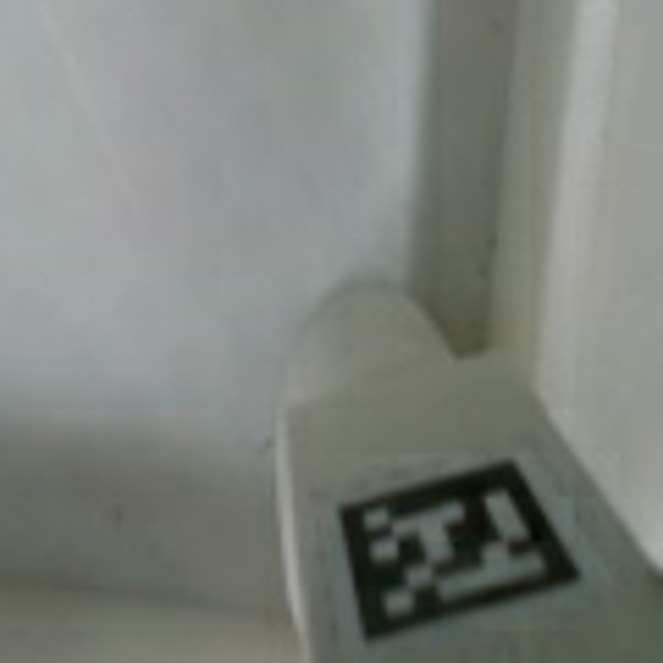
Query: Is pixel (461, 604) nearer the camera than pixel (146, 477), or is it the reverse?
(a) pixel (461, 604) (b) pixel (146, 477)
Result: a
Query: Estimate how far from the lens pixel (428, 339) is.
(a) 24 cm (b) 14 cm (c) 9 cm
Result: b
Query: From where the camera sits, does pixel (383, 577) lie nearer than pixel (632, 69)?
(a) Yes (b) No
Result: a
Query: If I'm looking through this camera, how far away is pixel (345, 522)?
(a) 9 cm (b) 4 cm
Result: a
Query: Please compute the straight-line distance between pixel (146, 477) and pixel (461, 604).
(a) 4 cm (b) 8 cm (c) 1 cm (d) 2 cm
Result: b
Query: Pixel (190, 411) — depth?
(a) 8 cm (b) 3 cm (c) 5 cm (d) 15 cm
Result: d
